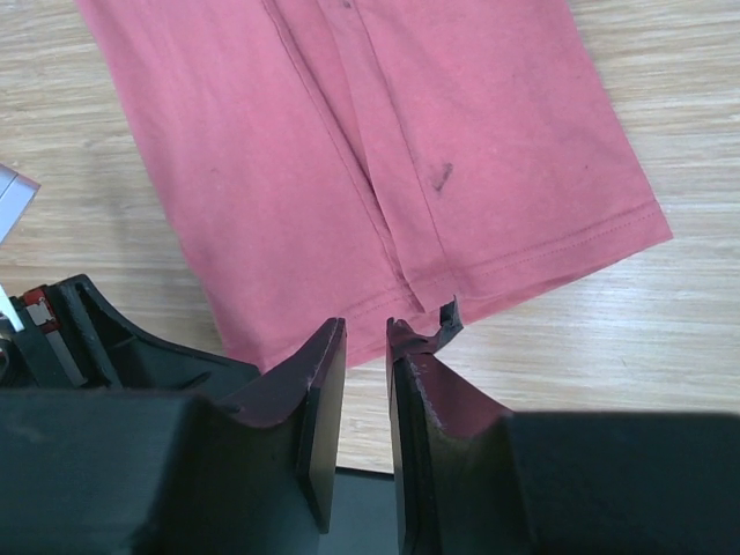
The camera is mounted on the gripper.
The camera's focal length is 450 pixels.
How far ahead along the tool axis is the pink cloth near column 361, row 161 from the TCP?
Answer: 14.4 cm.
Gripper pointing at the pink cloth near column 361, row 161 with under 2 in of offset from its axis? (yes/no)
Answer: Yes.
